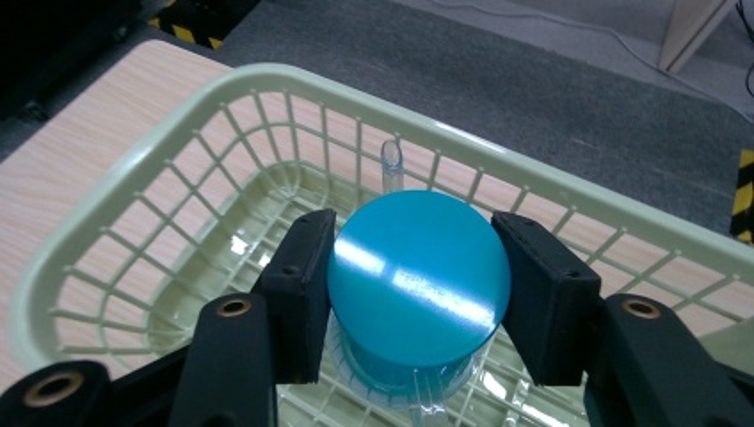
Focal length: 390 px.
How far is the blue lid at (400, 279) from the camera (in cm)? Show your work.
Real span ≈ 3.8 cm
Endpoints: (328, 279), (509, 279)
Span in pixels = 509 − 328 = 181 px
Depth = focal length × real span ÷ span in pixels = 390 × 3.8 ÷ 181 = 8.2 cm
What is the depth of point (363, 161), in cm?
40.7
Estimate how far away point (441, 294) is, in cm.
7.7
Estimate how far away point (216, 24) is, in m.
1.397
